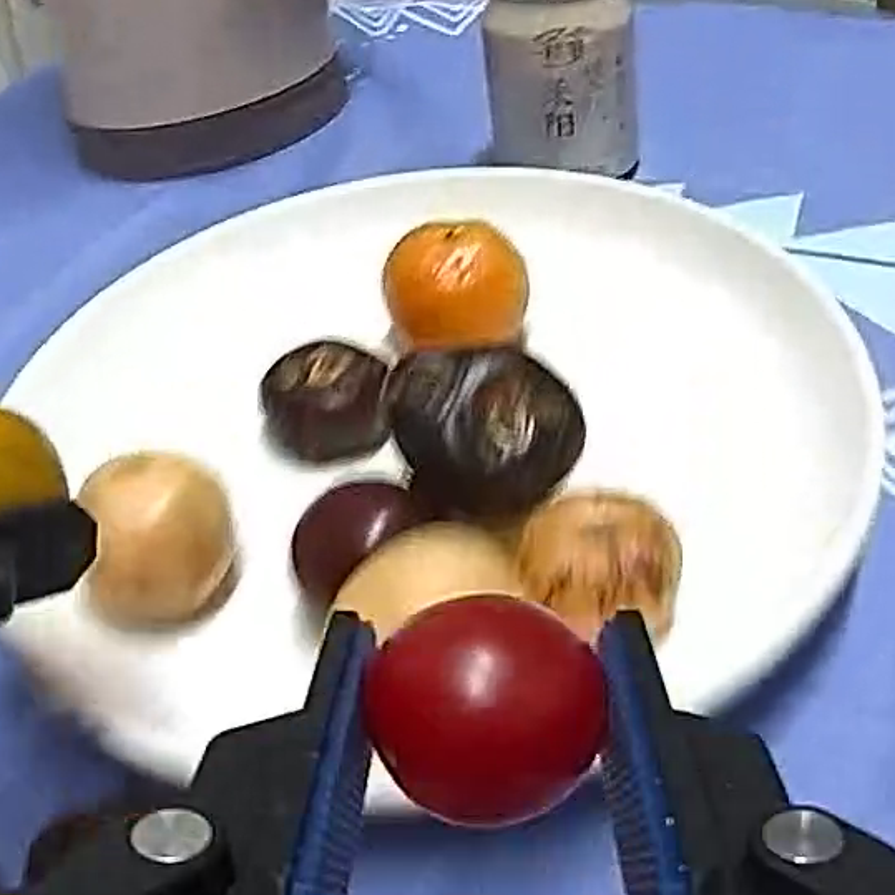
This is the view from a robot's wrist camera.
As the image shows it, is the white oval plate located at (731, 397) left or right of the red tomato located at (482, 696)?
Right.
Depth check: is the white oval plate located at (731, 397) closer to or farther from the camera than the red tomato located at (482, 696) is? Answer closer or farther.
Farther.
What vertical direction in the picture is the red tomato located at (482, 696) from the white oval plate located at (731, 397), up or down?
Down.
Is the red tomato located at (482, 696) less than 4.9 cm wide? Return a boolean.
True
